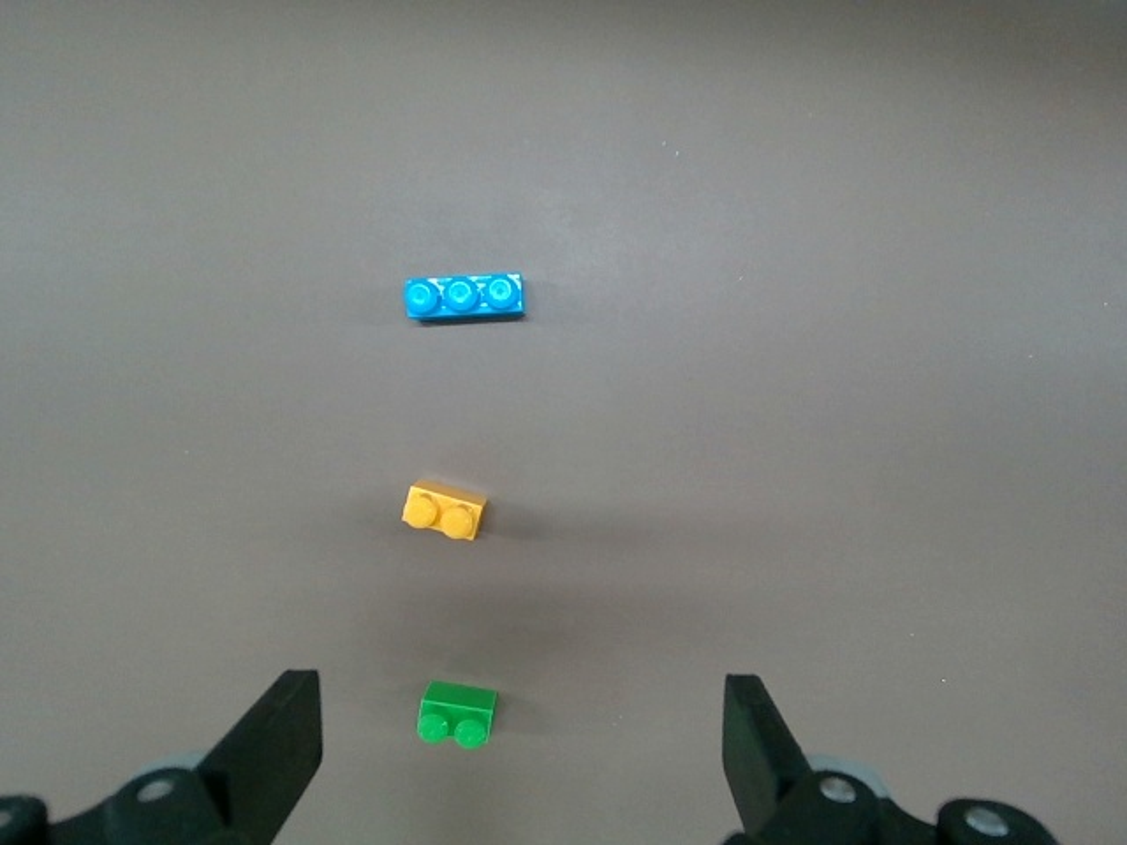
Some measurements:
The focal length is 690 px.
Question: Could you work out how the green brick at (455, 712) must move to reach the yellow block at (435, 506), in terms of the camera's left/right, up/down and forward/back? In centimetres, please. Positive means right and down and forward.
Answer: -1, -18, -2

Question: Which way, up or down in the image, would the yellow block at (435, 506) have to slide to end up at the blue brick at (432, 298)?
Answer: up

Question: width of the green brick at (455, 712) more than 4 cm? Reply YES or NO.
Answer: YES

